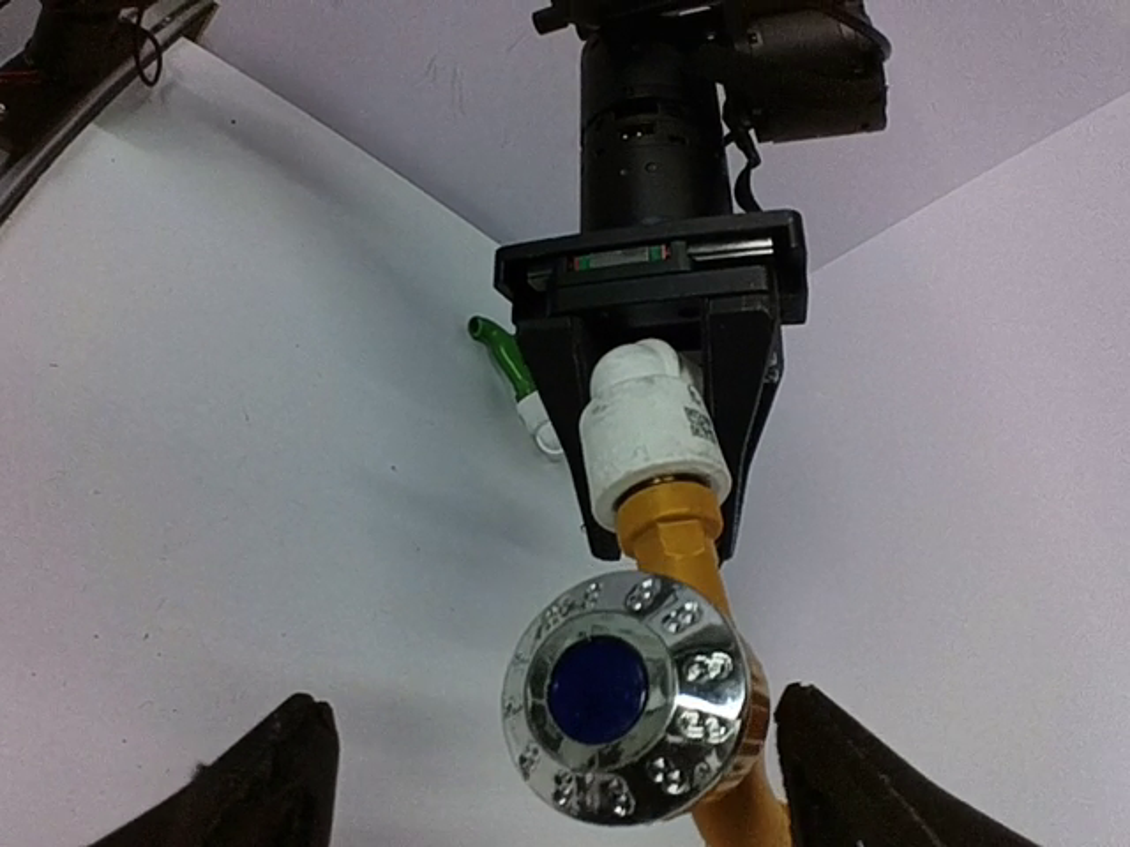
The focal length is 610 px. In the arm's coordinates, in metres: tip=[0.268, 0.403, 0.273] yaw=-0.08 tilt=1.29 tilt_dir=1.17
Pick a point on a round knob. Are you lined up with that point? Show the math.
Round knob: at (632, 689)
Where the gripper would land if it went straight down: (565, 728)
Gap right in the picture ≈ -0.005 m, after correcting for the viewing angle (in raw pixels, the point is right of the landing spot)
Gap up in the picture ≈ 0.003 m
Picture right, in the arm's axes = (cos(yaw), sin(yaw)) = (cos(-0.08), sin(-0.08)) = (0.997, -0.080)
Picture up, in the arm's axes = (-sin(yaw), cos(yaw)) = (0.080, 0.997)
Move = gap right * picture right + gap up * picture up = -0.005 * (0.997, -0.080) + 0.003 * (0.080, 0.997) = (-0.005, 0.003) m
New position = tip + move = (0.268, 0.403) + (-0.005, 0.003) = (0.263, 0.406) m
Length of the move = sqrt((-0.005)^2 + 0.003^2) = 0.006 m
Lined up (within 0.02 m)? 0.006 < 0.02, so yes
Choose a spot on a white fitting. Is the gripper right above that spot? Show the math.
White fitting: at (645, 422)
Where the gripper would land if it went straight down: (565, 728)
Gap right in the picture ≈ 0.020 m
Gap up in the picture ≈ 0.073 m
Picture right, in the arm's axes = (cos(yaw), sin(yaw)) = (cos(-0.08), sin(-0.08)) = (0.997, -0.080)
Picture up, in the arm's axes = (-sin(yaw), cos(yaw)) = (0.080, 0.997)
Move = gap right * picture right + gap up * picture up = 0.020 * (0.997, -0.080) + 0.073 * (0.080, 0.997) = (0.026, 0.071) m
New position = tip + move = (0.268, 0.403) + (0.026, 0.071) = (0.294, 0.474) m
Length of the move = sqrt(0.026^2 + 0.071^2) = 0.076 m
Lined up (within 0.02 m)? 0.076 >= 0.02, so no
